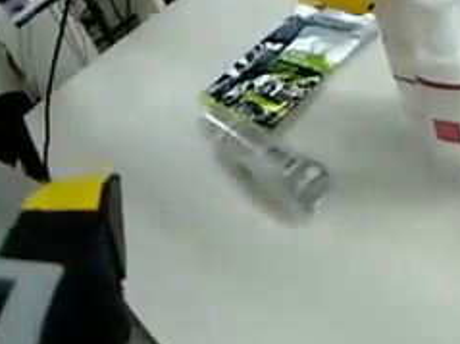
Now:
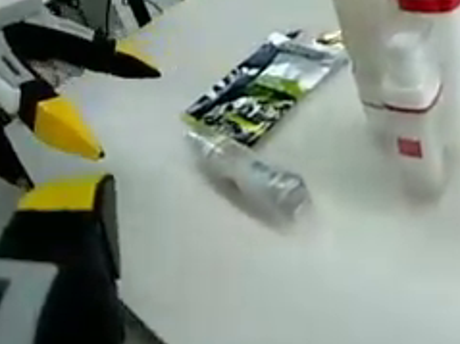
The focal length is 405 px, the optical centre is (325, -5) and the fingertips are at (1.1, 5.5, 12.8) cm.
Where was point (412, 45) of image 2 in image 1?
[449, 4]
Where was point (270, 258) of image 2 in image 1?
[285, 254]
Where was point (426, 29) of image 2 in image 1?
out of view
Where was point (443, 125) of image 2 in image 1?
out of view
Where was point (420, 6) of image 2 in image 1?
out of view
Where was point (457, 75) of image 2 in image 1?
out of view
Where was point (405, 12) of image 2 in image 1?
out of view
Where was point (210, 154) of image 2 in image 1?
[225, 139]
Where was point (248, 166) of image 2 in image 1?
[264, 152]
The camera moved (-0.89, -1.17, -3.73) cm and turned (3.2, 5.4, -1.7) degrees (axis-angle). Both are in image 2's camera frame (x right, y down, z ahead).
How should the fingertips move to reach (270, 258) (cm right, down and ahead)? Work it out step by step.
Same point in image 1: (285, 254)
Lens distortion: too large to triangulate
Estimated depth ≈ 21.6 cm
Right of the camera ≈ -3.5 cm
Down from the camera ≈ 16.7 cm
Offset = (right, down, depth) − fingertips = (-3.5, 16.7, 21.6) − (1.1, 5.5, 12.8) = (-4.6, 11.2, 8.8) cm
Between the fingers? no
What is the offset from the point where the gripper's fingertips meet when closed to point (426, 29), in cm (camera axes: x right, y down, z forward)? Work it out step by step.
Same point in image 1: out of view, so can't triangulate
Estimated depth ≈ 20.5 cm
Right of the camera = (x − centre x) × depth ÷ focal length = (426 − 325) × 20.5 ÷ 405 = 5.1 cm
Down from the camera = (y − centre y) × depth ÷ focal length = (29 − (-5)) × 20.5 ÷ 405 = 1.7 cm
Offset = (right, down, depth) − fingertips = (5.1, 1.7, 20.5) − (1.1, 5.5, 12.8) = (4.0, -3.8, 7.7) cm
Between the fingers? no
